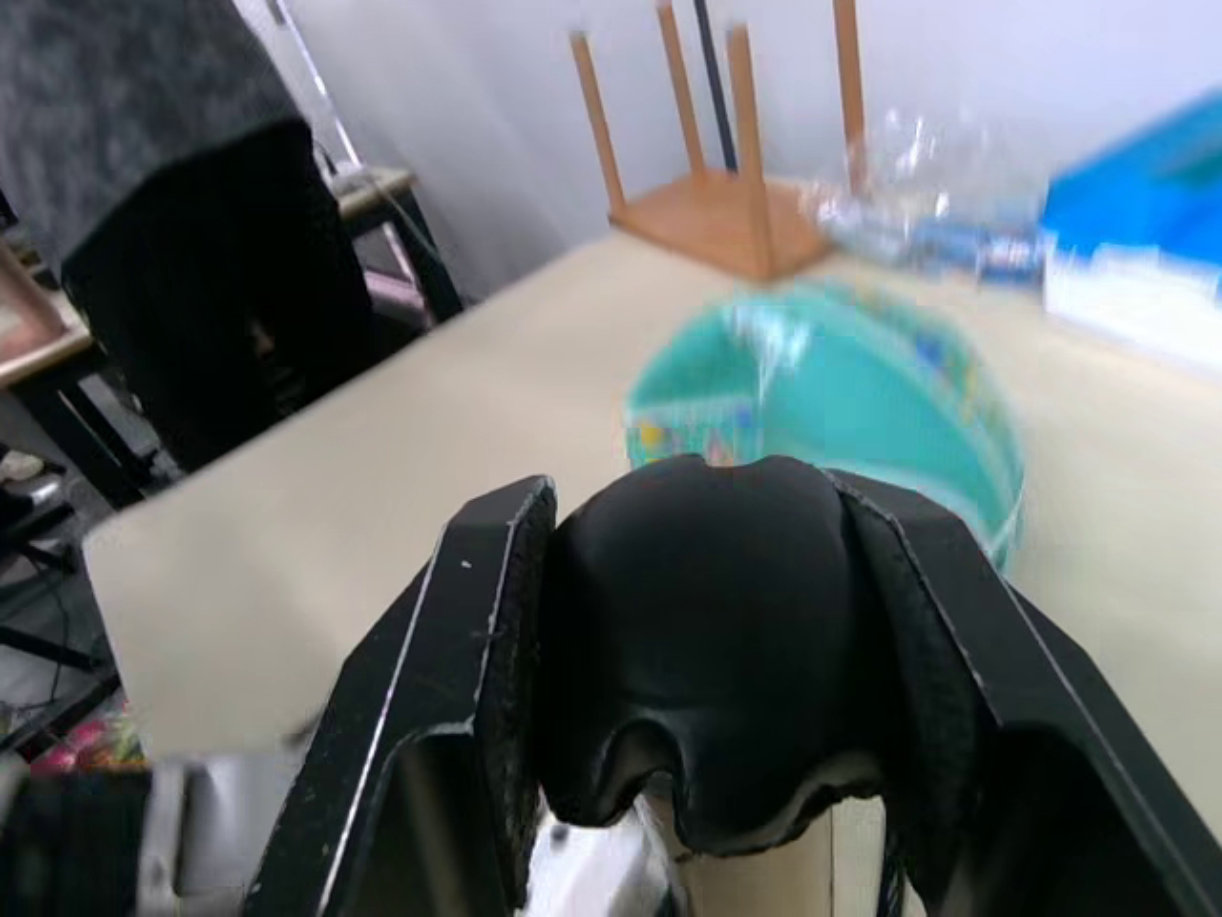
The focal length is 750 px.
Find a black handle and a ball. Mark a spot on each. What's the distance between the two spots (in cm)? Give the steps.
Black handle: pixel (695, 629), depth ~ 6.9 cm
Ball: pixel (841, 384), depth ~ 29.4 cm
Gap across the image ~ 9.3 cm
Depth gap = 29.4 - 6.9 = 22.5 cm
Straight-line distance = sqrt(gap across the image**2 + depth gap**2) = sqrt(9.3**2 + 22.5**2) = 24.3 cm
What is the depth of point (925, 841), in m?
0.06
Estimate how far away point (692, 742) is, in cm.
6.4
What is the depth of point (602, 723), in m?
0.07
